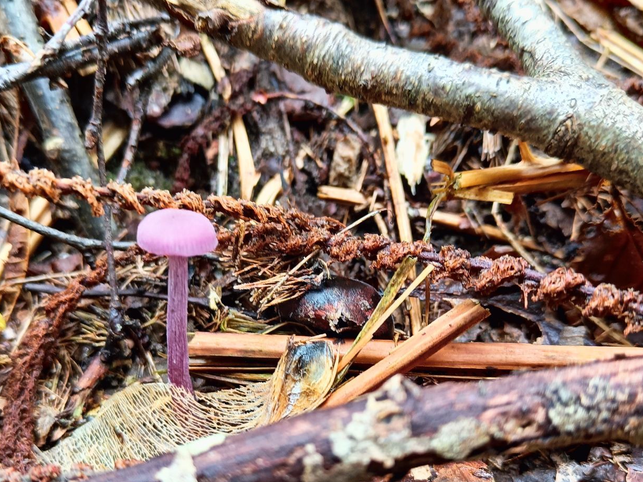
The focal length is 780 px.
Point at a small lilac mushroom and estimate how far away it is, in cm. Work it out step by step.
Position in the image: (177, 248)
Edge pixels: (175, 208), (179, 384)
Span in pixels = sqrt((179 - 175)**2 + (384 - 208)**2) = 176 px
Actual span ~ 4.3 cm
Distance from the camera = focal length * actual span / span in pixels = 780 * 4.3 / 176 = 19.1 cm
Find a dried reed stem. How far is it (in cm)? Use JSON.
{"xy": [429, 361], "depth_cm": 20.7}
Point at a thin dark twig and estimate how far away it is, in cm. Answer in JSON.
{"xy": [102, 45], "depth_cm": 20.9}
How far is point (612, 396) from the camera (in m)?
0.145
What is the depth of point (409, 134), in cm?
26.9
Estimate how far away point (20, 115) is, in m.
0.245
